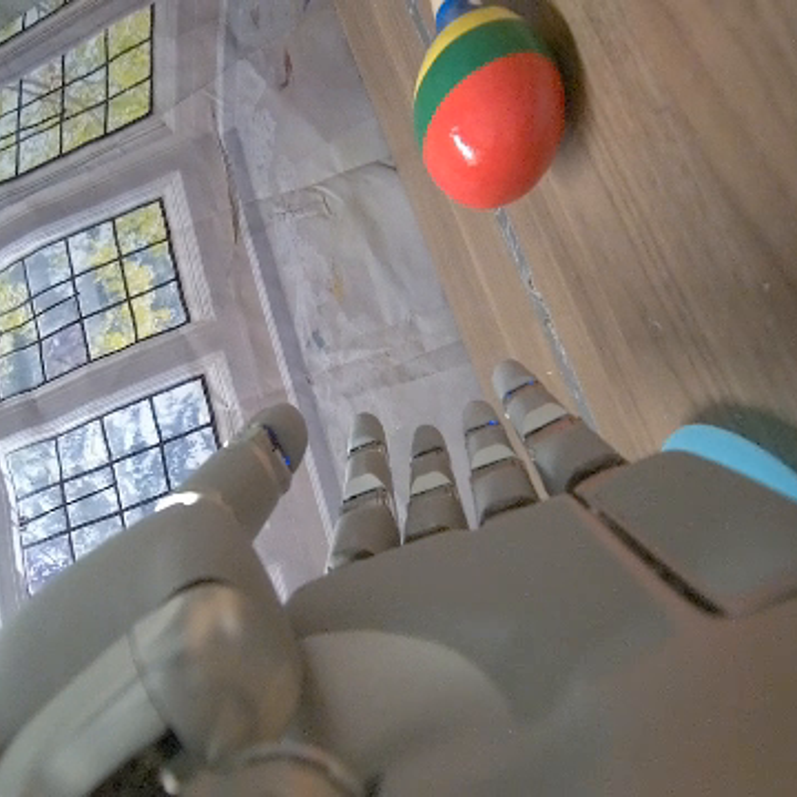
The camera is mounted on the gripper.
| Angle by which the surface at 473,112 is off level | 61° |
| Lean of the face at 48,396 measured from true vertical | 4° |
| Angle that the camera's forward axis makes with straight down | 88° |
